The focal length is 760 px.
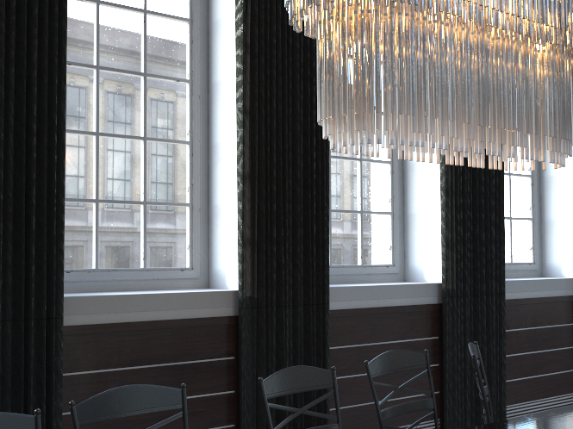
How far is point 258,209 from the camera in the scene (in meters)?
4.01

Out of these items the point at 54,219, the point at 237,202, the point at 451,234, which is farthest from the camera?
the point at 451,234

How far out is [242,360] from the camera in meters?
3.90

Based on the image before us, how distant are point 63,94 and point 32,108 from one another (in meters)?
0.16

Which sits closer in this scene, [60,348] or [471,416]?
[60,348]

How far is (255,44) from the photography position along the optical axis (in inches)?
159

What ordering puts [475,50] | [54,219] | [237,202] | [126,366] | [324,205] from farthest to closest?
[324,205] → [237,202] → [126,366] → [54,219] → [475,50]

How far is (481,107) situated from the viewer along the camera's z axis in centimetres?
222

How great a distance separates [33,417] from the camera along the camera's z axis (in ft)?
7.30

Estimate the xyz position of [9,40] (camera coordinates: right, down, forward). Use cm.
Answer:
(-119, -74, 331)

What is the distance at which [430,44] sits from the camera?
2.12 metres

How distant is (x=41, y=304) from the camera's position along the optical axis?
3315mm

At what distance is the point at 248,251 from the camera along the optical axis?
3980 mm

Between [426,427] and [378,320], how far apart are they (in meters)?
0.79

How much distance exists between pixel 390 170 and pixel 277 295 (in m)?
1.51

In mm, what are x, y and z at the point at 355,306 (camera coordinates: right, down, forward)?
(405, 539, 4469)

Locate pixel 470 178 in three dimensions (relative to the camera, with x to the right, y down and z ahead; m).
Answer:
(1.22, -0.24, 5.04)

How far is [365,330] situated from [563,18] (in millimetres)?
2507

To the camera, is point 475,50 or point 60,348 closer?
point 475,50

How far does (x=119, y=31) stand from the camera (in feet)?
13.3

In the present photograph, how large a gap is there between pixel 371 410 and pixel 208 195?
5.22ft

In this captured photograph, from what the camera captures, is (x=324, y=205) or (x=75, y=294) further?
(x=324, y=205)

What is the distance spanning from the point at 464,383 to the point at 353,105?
3312 mm
